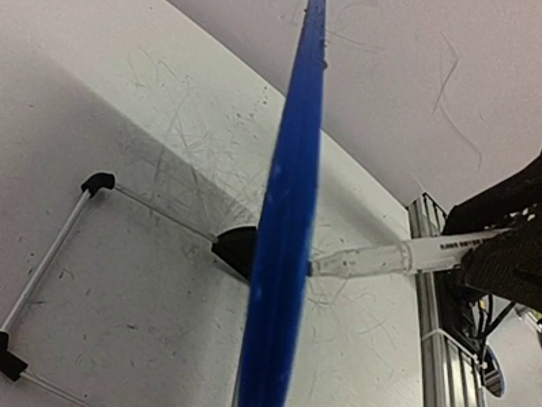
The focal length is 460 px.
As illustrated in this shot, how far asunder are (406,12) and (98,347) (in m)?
0.58

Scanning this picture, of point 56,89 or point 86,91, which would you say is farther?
point 86,91

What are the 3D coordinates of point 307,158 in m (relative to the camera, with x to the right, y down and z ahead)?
(0.005, -0.006, 0.063)

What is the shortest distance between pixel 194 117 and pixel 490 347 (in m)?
0.51

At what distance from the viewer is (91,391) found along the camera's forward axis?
211 millimetres

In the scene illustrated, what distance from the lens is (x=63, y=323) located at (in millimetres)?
225

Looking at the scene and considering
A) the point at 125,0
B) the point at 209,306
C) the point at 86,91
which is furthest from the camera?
the point at 125,0

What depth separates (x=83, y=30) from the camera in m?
0.43

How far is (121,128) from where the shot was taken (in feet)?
1.21

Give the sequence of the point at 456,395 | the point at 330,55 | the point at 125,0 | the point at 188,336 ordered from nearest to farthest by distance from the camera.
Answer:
the point at 188,336, the point at 456,395, the point at 125,0, the point at 330,55

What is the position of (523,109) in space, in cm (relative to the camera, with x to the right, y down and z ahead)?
(38.0, -14.5, 62.1)

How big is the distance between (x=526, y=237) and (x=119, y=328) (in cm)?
21.2

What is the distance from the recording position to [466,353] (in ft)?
1.64

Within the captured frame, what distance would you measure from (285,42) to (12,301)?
543mm

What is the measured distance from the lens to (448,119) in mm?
652

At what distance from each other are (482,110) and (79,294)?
0.61 meters

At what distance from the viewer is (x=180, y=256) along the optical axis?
12.59 inches

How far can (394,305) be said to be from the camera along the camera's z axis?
1.614ft

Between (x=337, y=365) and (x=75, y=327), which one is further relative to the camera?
(x=337, y=365)

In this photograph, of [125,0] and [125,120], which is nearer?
[125,120]

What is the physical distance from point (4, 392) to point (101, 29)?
396 mm

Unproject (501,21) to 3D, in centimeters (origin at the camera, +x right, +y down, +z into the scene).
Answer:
(32.7, -26.1, 56.9)

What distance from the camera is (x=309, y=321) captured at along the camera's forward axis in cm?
37.1
